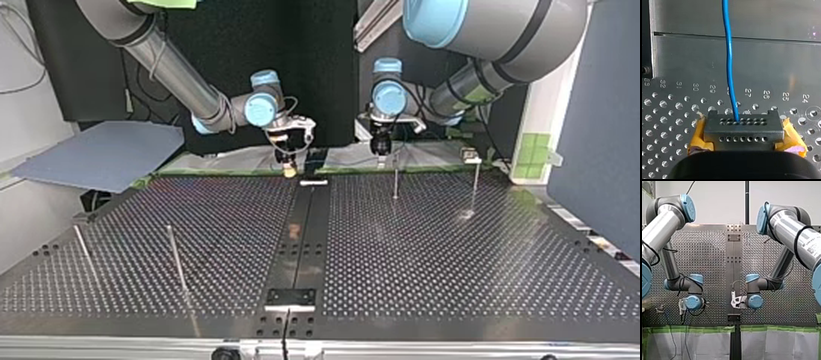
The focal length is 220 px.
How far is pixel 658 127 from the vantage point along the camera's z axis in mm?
279

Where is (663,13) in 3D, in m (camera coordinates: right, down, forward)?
(-0.072, -0.080, 0.243)

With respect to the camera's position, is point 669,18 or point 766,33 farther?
point 669,18

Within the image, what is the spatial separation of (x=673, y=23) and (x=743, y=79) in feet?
0.31

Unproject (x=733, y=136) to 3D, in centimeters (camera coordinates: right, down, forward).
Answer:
(0.1, 2.4, 11.4)

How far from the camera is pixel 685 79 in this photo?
0.25 meters

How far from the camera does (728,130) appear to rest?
0.377ft

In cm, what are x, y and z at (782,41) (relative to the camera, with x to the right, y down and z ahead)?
(5.0, -4.7, 22.0)

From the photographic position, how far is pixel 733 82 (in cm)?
24.2

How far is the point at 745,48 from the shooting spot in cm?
23.0

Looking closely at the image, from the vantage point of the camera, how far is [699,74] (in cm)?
24.9

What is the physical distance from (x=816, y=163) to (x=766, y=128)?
0.516 ft

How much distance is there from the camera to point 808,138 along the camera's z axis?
9.29 inches

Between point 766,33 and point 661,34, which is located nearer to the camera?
point 766,33

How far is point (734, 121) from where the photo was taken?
4.78 inches

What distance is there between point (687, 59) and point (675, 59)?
0.049 ft

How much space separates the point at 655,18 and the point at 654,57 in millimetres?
40

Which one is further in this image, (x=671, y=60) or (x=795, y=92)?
(x=671, y=60)

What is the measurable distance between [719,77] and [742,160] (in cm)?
16.9

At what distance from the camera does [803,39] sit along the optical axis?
0.21 meters

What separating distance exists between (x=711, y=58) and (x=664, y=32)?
0.190 feet
